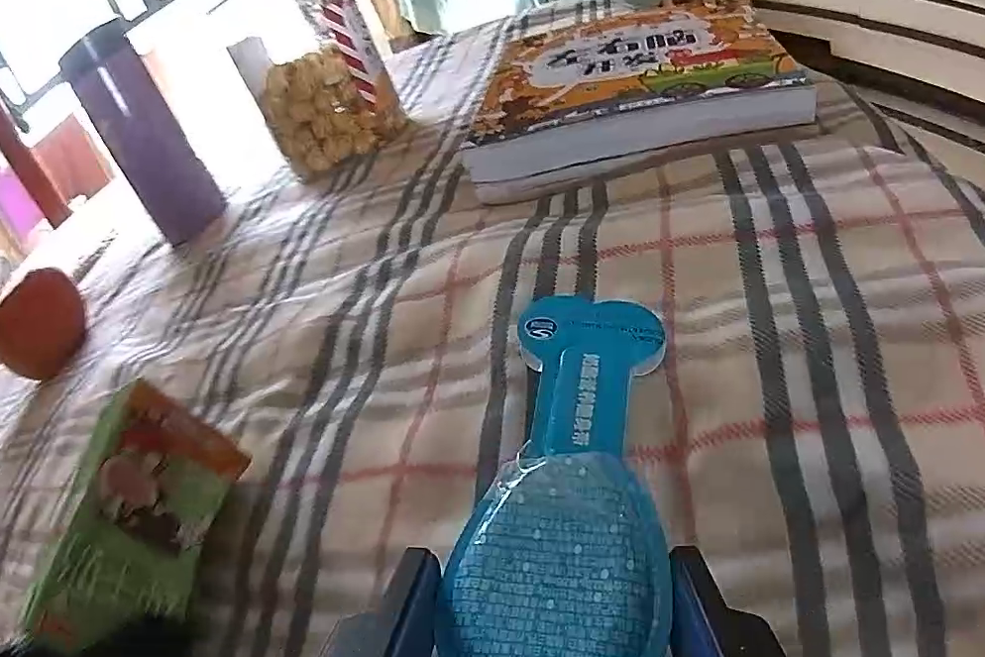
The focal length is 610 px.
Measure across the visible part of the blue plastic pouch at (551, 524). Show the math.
True size ≈ 3.7 cm
Edges: (473, 516), (663, 536)
Size in the image = √((663 − 473)² + (536 − 516)²) = 191 px
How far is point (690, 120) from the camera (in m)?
0.232
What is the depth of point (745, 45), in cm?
26.4
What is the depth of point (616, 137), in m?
0.243
